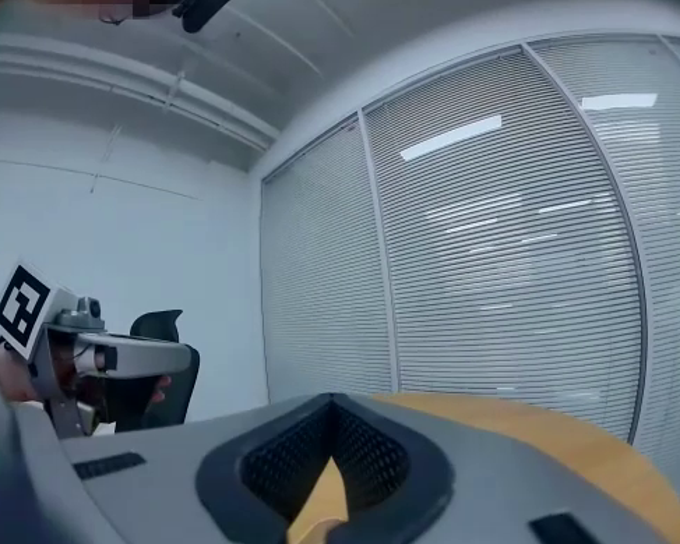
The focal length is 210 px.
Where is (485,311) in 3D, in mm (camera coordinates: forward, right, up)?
(740, 584, -149)

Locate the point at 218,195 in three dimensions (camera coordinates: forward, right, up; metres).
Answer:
(1.793, -1.132, 0.734)

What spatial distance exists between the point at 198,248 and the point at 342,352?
139.9 cm

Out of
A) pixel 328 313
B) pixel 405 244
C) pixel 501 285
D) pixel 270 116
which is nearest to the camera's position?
pixel 501 285

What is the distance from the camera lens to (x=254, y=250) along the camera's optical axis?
6.028 ft

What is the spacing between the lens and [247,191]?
2.045m

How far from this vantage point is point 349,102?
134.9 cm

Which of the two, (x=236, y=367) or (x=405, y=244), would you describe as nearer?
(x=405, y=244)

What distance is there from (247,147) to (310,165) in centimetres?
127.0

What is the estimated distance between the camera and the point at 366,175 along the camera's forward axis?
118.5 centimetres

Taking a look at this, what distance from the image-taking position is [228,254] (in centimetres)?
171.7

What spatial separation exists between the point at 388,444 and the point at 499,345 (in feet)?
2.947

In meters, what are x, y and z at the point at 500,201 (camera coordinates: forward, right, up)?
(0.745, 0.664, 0.307)

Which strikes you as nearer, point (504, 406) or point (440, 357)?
point (504, 406)

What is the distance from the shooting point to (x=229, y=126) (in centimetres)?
160.5

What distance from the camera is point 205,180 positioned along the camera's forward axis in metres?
1.737

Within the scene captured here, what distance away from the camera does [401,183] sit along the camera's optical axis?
1038 millimetres

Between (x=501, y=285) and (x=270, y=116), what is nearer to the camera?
(x=501, y=285)

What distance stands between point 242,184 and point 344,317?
1.782 meters

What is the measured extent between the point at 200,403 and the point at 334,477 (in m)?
1.455

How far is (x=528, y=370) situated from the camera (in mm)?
596

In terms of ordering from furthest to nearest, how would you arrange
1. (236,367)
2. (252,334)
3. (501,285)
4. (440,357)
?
(252,334) > (236,367) > (440,357) > (501,285)

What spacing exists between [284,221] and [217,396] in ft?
4.797
